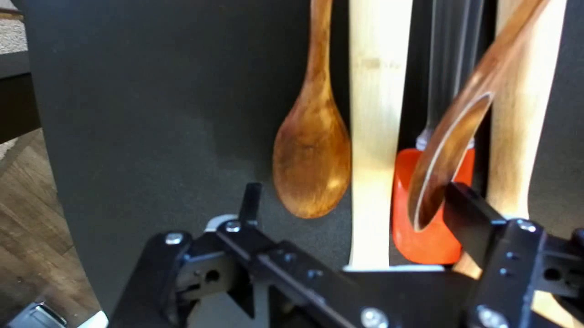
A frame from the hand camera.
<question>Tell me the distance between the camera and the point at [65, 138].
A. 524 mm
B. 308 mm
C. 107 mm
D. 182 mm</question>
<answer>D</answer>
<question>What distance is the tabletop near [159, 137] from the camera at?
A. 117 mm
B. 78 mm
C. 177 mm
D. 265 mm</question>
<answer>C</answer>
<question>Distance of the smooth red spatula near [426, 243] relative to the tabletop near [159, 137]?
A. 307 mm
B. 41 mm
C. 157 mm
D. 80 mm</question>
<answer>C</answer>
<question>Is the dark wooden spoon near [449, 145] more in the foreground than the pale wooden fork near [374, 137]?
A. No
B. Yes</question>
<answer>B</answer>
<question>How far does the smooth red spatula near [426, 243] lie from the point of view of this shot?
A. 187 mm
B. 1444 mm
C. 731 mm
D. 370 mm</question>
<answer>A</answer>
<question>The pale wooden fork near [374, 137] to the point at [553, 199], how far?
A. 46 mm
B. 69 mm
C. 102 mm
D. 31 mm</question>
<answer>C</answer>
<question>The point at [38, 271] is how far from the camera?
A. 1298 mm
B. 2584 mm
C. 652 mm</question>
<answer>A</answer>
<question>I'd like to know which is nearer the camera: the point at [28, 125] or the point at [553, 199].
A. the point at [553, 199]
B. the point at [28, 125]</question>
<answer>A</answer>
